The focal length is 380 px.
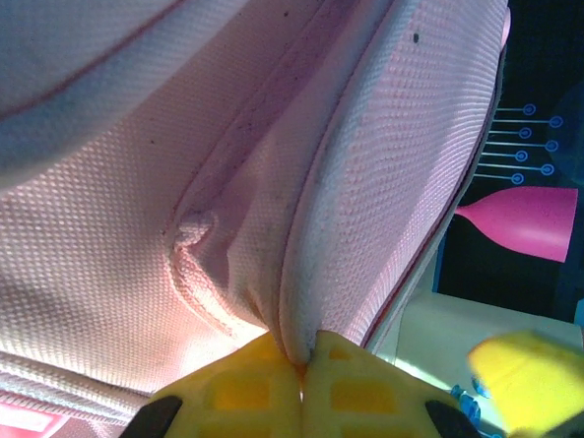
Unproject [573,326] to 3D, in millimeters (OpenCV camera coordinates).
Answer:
(348, 133, 464)

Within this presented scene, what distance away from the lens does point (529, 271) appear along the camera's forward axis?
0.618 meters

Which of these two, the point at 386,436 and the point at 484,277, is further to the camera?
the point at 484,277

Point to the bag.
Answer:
[401, 158]

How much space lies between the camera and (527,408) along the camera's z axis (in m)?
0.182

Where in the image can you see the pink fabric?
[316, 278]

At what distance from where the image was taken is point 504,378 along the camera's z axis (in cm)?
18.2

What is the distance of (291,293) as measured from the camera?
0.246 ft

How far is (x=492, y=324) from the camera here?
475 millimetres

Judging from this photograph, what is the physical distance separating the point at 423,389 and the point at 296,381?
0.073 feet

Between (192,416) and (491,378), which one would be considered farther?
(491,378)

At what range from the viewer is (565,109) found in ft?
1.886

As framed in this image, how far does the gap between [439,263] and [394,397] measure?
0.654 meters

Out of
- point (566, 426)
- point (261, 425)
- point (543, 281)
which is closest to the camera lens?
point (261, 425)

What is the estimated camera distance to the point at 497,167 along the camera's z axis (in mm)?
634

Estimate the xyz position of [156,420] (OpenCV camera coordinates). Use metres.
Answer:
(-0.020, 0.030, 0.057)

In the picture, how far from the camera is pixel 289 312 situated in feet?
0.248
